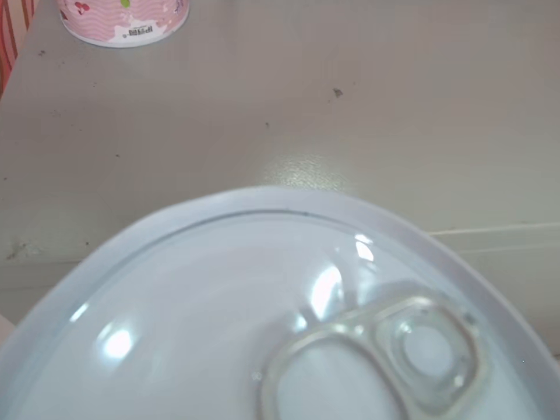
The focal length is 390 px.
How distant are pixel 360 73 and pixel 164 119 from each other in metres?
0.112

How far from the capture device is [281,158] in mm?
181

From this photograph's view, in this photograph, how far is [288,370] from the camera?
112 millimetres

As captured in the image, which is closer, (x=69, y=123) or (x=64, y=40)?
(x=69, y=123)

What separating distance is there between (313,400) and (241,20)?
20.1cm

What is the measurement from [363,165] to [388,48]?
9.2 centimetres

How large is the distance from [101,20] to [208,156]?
0.095 metres

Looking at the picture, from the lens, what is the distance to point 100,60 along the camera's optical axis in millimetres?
199

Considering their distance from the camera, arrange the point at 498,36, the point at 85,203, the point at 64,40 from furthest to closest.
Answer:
the point at 498,36, the point at 64,40, the point at 85,203

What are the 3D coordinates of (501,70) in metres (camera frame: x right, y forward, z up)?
(0.134, 0.233, 0.080)

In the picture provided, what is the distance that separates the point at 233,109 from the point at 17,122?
0.101m

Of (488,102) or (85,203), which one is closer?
(85,203)

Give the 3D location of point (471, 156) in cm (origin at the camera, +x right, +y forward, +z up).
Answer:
(9.5, 19.5, 2.6)

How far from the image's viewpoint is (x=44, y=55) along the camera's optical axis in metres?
0.197

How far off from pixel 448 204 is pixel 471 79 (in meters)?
0.092

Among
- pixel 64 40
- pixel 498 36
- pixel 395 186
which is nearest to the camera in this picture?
pixel 395 186

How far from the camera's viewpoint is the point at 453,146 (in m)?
0.197

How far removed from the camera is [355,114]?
0.201m

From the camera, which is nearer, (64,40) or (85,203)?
(85,203)

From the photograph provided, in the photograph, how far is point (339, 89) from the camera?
209 millimetres

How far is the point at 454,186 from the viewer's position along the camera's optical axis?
0.606 ft

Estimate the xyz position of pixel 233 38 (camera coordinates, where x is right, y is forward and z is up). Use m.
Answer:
(-0.027, 0.221, 0.095)

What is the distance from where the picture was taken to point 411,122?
203 millimetres
